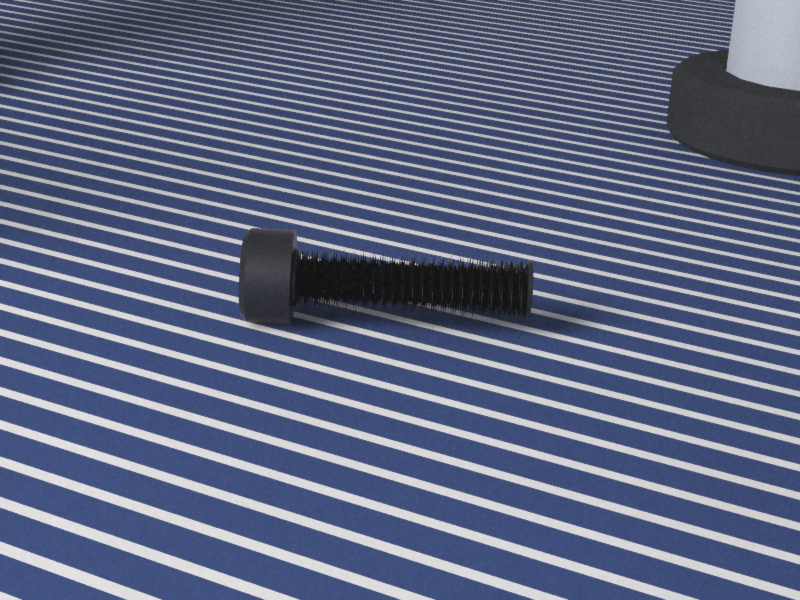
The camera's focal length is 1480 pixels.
Along the viewing direction, how far away is the bolt located at (298, 279)? Measure in m. A rough figure will do. Number only.
0.48

Judge whether point (719, 20) lies more than 3 m away from the camera. Write 1 for yes and 0 for no.
0

need distance the bolt located at (298, 279) to point (719, 20)
Measure in m. A rough figure will do. Number only.
0.64

How far is point (623, 428) from where the picture was taken? Measure in m. A rough figure will do. Number only.
0.43

what is distance of point (277, 49) to the camera
Measure in m. A rough figure will do. Number only.
0.88

Tell me the distance from the camera to point (765, 148). Measure in m. A rough figure will do. Number only.
0.68

